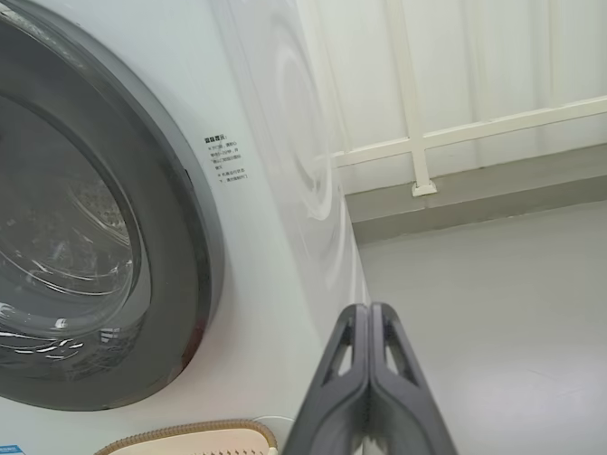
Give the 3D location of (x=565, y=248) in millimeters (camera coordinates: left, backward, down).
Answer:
(-625, -998, 48)

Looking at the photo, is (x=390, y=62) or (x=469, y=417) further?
(x=390, y=62)

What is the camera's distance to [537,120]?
1.161 meters

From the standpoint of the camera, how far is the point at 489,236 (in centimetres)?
117.5

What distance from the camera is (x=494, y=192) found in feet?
4.010

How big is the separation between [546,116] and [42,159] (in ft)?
3.816

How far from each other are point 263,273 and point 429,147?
2.873 ft

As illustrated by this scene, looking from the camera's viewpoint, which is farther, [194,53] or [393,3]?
[393,3]

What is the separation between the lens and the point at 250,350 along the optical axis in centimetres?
54.1

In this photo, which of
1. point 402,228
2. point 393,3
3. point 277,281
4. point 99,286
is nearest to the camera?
point 277,281

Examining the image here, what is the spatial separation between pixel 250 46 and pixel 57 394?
0.485 meters

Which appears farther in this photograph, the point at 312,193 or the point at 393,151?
the point at 393,151

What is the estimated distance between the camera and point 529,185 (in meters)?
1.199

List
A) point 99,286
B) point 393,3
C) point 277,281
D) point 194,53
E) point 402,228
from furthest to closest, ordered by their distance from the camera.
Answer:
1. point 402,228
2. point 393,3
3. point 99,286
4. point 277,281
5. point 194,53

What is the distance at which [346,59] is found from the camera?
3.944ft

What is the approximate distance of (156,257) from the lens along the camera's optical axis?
0.470 meters

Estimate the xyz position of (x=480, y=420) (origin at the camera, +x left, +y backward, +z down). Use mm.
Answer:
(-264, -629, 288)

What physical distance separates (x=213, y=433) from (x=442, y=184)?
3.271 feet

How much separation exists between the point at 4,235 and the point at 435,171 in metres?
1.108

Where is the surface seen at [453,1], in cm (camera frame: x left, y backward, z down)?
(-38.6, -112.3, -58.7)

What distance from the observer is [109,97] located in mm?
392

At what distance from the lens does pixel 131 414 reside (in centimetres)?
62.0

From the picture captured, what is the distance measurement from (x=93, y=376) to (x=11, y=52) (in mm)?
365
